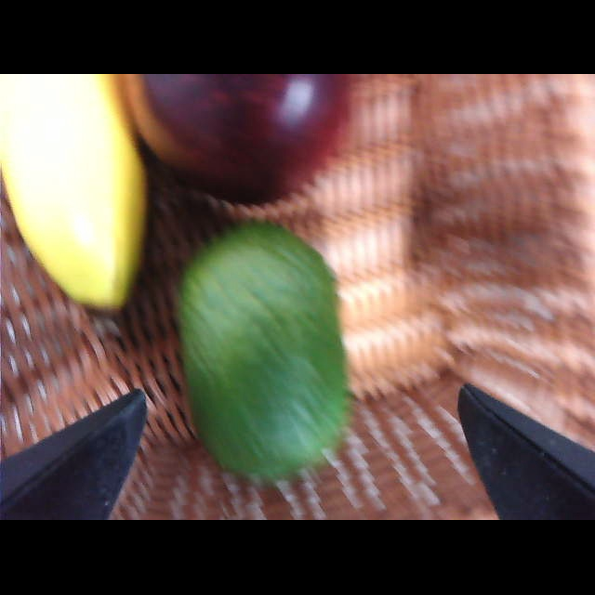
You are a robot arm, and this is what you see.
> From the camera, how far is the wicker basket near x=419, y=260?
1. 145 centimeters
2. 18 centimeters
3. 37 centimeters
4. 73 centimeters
2
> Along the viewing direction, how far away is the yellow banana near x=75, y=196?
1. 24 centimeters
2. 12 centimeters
2
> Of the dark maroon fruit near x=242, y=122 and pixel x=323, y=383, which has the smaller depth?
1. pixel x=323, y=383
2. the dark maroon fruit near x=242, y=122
2
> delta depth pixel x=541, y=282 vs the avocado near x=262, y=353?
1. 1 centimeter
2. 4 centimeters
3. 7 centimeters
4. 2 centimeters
4
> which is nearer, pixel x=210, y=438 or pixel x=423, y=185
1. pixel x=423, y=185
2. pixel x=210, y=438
2
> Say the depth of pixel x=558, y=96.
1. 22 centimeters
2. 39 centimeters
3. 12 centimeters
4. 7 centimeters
3
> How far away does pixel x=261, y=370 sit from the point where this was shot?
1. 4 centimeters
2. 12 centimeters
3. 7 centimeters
2
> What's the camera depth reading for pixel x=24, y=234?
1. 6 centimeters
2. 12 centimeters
2
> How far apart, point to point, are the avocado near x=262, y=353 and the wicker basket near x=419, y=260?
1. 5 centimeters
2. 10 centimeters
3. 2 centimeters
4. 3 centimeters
2
